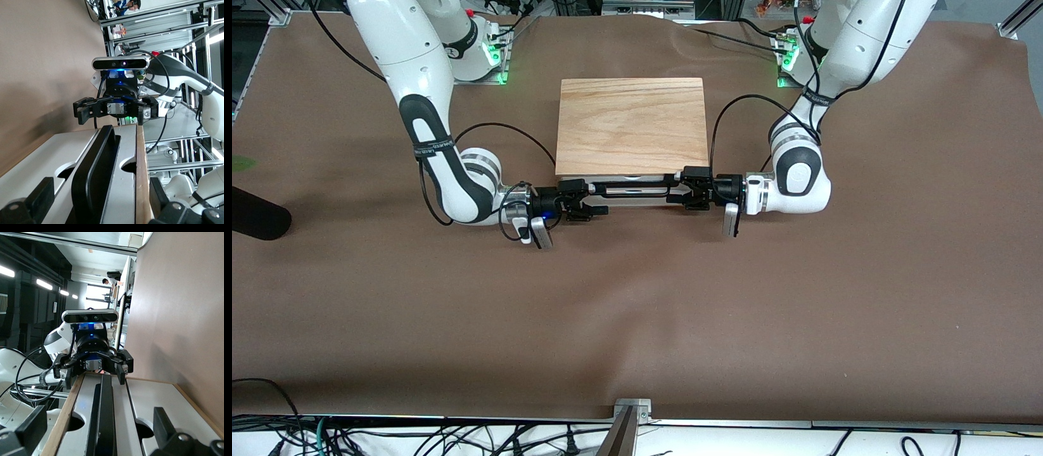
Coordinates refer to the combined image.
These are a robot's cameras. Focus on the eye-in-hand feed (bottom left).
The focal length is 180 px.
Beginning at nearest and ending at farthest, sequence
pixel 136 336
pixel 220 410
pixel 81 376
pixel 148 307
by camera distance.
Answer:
pixel 220 410 → pixel 81 376 → pixel 148 307 → pixel 136 336

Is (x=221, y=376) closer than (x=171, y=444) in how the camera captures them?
No

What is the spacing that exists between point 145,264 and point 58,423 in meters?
0.996

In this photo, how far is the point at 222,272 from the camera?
0.894 feet

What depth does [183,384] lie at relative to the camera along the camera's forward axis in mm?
355

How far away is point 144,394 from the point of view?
28.7 centimetres

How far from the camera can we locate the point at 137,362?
2.771ft

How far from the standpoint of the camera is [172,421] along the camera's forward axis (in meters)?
0.227

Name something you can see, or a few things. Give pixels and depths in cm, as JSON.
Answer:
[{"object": "bar", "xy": [104, 414], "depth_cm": 17.2}]

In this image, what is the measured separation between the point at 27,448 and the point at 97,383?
0.625 ft

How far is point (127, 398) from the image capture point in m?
0.267

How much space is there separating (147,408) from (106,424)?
10.2 centimetres

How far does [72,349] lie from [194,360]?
253 millimetres

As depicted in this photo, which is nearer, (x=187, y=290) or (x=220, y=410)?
(x=220, y=410)

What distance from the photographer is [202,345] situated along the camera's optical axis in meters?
0.303

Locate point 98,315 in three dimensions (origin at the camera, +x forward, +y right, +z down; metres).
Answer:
(0.354, -0.026, -0.056)

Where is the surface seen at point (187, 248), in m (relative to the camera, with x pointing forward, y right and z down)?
(0.421, 0.179, -0.226)

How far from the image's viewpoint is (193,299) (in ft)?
1.182
